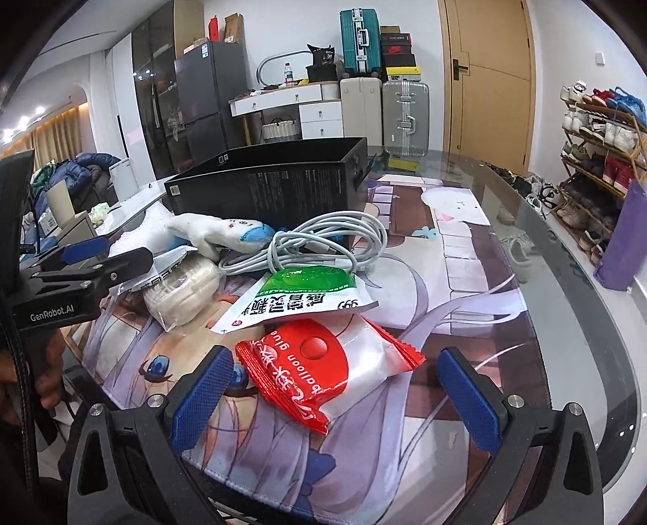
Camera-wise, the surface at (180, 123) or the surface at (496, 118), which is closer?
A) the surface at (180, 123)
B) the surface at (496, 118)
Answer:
B
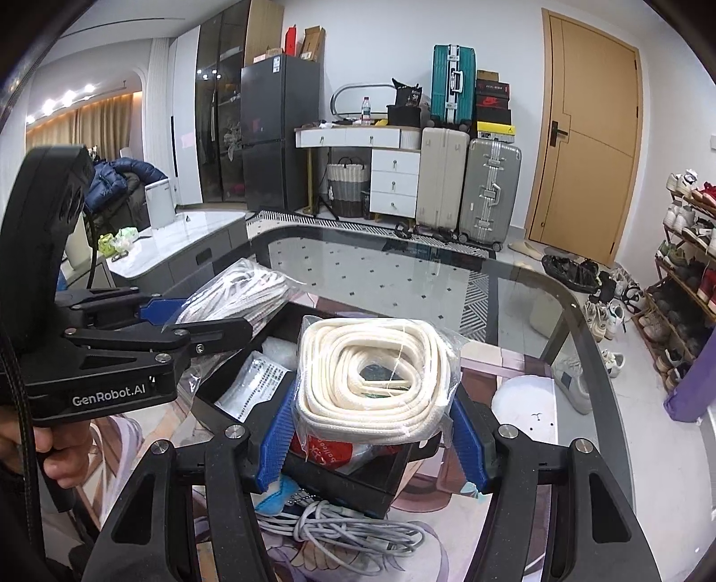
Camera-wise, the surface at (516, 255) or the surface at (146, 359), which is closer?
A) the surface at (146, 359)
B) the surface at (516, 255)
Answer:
A
